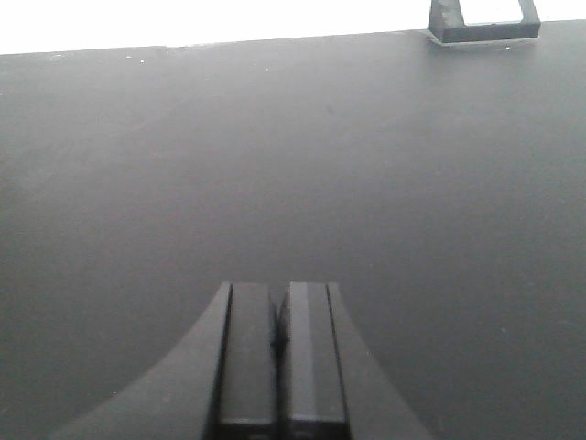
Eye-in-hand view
> Give the 3D distance separating the spot at pixel (211, 54) and the spot at pixel (102, 47). [metres]
Roughly 0.235 m.
> Give the 3D distance separating the spot at pixel (379, 239) and the spot at pixel (373, 39). [metres]
Roughly 0.577 m.
> Give the 3D distance separating the spot at pixel (293, 299) and the spot at pixel (264, 418). [metres]
Roughly 0.033 m.
> Estimate how far from the lens the spot at pixel (102, 47) is. [metres]
Roughly 0.862 m.
> Tell me the distance from the camera to the spot at pixel (373, 39). [metres]
Roughly 0.812 m.
> Find the depth of the spot at pixel (379, 239). [metres]
Roughly 0.338 m.
> Which one is less deep in the scene, the spot at pixel (293, 299) or the spot at pixel (382, 131)?
The spot at pixel (293, 299).
> Does the gap between the lens and the spot at pixel (264, 418) exceed 0.1 m? Yes or no?
No.
